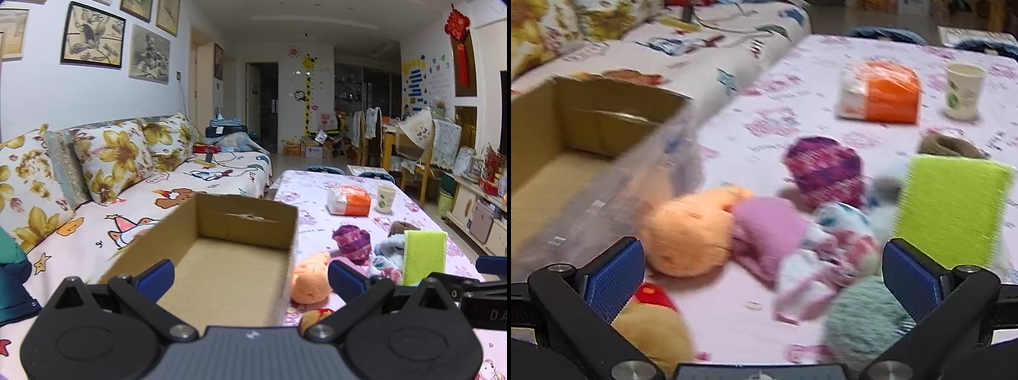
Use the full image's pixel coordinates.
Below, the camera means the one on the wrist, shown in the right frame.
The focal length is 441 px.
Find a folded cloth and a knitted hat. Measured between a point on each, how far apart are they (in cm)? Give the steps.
Folded cloth: at (769, 234), depth ≈ 35.4 cm
Knitted hat: at (826, 169), depth ≈ 42.4 cm
Gap across the image ≈ 7.4 cm
Depth gap = 42.4 - 35.4 = 7.0 cm
Total distance = √(gap across the image² + depth gap²) = √(7.4² + 7.0²) = 10.2 cm
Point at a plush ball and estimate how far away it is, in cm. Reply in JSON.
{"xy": [689, 231], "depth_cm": 34.8}
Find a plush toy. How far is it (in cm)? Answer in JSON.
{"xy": [654, 326], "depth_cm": 25.8}
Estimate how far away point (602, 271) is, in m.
0.10
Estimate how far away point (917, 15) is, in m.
3.94
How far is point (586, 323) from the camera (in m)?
0.07
